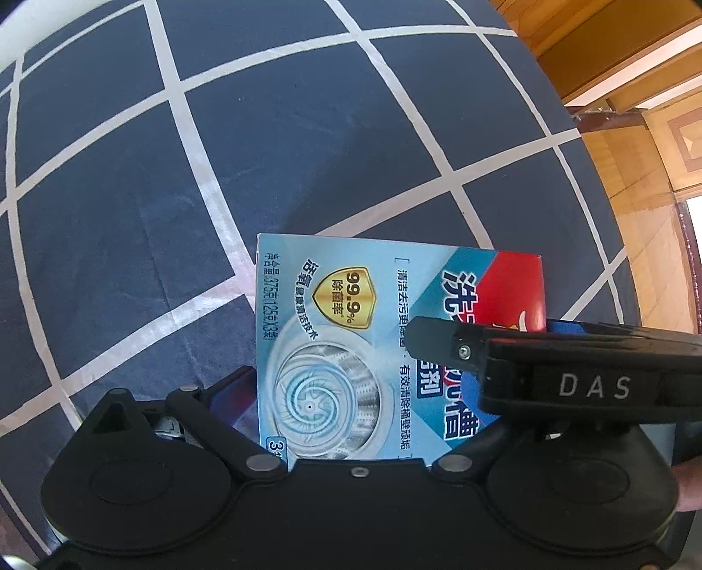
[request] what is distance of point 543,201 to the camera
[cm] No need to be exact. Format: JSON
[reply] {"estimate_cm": 25}
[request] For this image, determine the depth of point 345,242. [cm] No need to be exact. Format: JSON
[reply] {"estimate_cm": 15}
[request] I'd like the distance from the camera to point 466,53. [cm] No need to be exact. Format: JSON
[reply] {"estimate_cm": 24}
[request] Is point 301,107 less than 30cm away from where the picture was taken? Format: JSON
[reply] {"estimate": true}
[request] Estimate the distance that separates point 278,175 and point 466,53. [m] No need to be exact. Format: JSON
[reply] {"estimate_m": 0.23}
